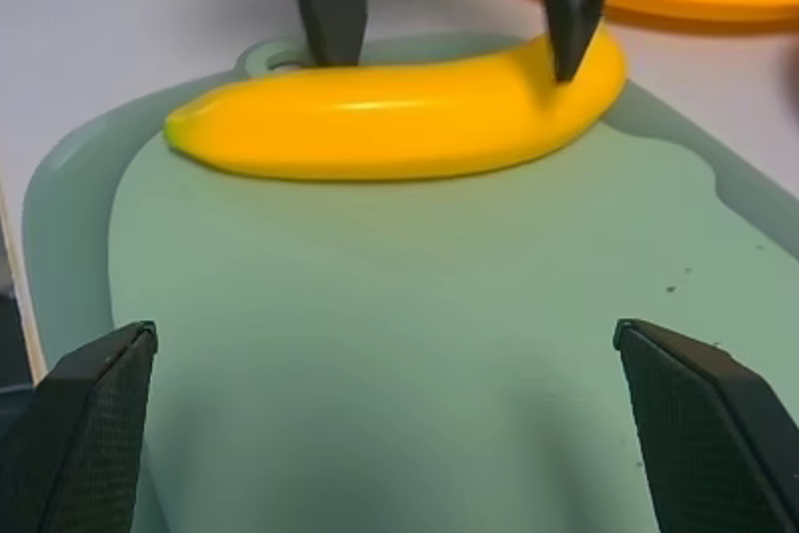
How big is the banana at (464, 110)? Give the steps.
Real span ≈ 15.0 cm
Endpoints: (179, 151), (619, 89)
Span in the image = sqrt((619 - 179)^2 + (151 - 89)^2) = 444 px
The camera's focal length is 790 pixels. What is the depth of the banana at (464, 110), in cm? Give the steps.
Depth = focal length * real span / span in the image = 790 * 15.0 / 444 = 26.7 cm
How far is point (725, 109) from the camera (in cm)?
28.9
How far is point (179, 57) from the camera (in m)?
0.318
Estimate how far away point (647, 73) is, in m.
0.309
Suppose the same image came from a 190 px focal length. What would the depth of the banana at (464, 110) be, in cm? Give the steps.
Depth = focal length * real span / span in the image = 190 * 15.0 / 444 = 6.4 cm
